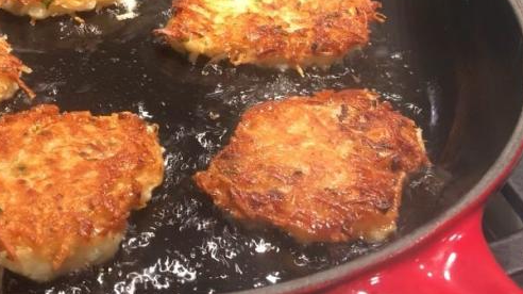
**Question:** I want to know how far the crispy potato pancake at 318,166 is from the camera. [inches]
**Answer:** 17.8 inches

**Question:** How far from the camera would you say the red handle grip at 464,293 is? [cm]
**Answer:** 35.5 centimeters

